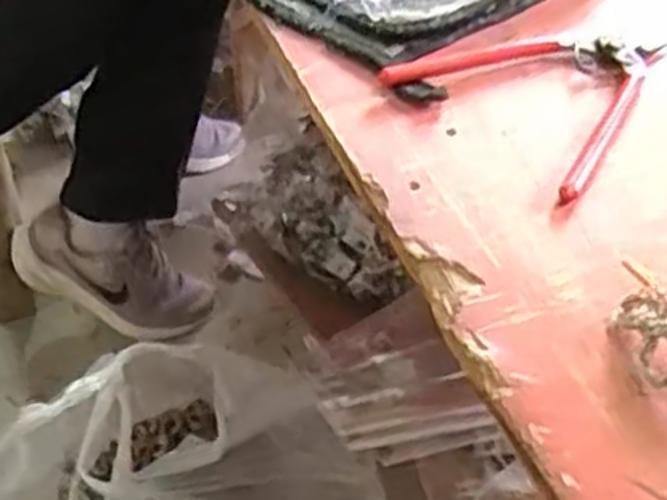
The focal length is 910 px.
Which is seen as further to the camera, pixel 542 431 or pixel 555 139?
pixel 555 139

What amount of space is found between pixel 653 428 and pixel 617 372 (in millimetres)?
26

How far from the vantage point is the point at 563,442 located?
337 mm

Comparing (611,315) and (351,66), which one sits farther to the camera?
(351,66)

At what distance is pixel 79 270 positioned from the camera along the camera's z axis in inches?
39.36

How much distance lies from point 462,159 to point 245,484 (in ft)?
1.438

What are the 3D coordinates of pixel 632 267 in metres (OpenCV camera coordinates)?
(0.123, 0.008, 0.402)

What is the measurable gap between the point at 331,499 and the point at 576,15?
18.30 inches

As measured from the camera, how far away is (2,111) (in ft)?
2.966

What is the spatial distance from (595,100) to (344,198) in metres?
0.359

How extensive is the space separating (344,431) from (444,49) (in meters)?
0.281

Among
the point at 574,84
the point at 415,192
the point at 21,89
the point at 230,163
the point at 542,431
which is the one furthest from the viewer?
the point at 230,163

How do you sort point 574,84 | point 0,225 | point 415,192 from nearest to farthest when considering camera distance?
point 415,192, point 574,84, point 0,225

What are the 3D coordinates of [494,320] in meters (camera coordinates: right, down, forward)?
(0.063, 0.029, 0.379)

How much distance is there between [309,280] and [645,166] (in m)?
0.426

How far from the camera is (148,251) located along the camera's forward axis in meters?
1.037

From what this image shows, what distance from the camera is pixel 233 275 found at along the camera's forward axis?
1.163 meters

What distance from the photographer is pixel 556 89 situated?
0.499 m

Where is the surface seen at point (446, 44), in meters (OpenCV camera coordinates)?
(0.060, -0.113, 0.523)

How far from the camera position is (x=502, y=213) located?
16.73 inches

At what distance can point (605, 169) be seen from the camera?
1.468 feet

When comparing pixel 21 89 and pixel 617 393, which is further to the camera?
pixel 21 89

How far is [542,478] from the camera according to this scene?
0.330 m
